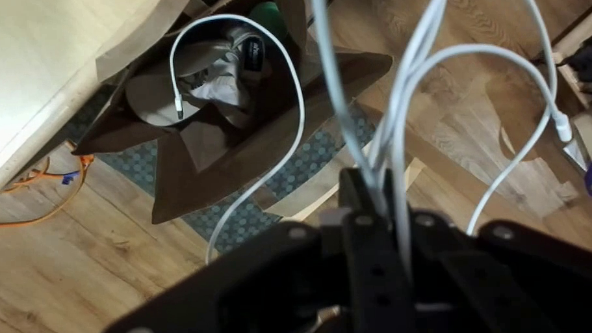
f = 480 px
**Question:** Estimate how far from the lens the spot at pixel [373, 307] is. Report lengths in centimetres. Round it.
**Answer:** 9

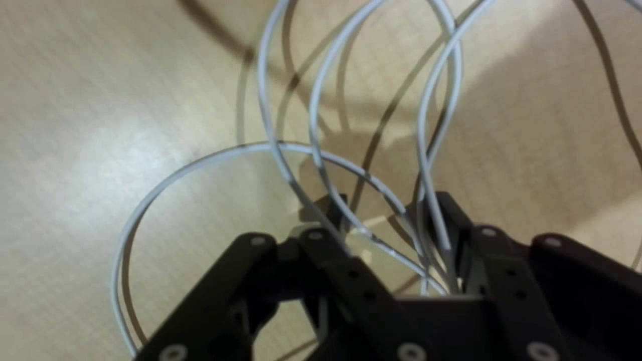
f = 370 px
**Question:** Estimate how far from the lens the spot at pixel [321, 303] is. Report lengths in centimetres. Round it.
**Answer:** 11

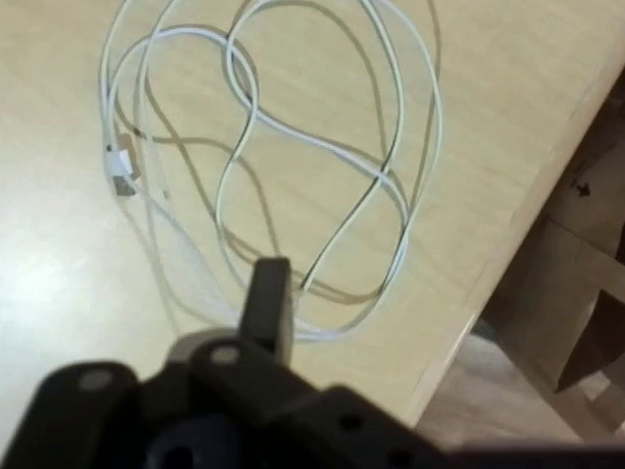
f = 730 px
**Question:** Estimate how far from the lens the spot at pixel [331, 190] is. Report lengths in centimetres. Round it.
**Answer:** 44

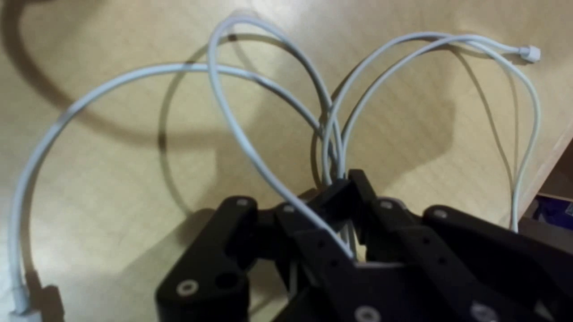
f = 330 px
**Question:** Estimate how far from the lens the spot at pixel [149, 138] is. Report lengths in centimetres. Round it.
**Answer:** 14

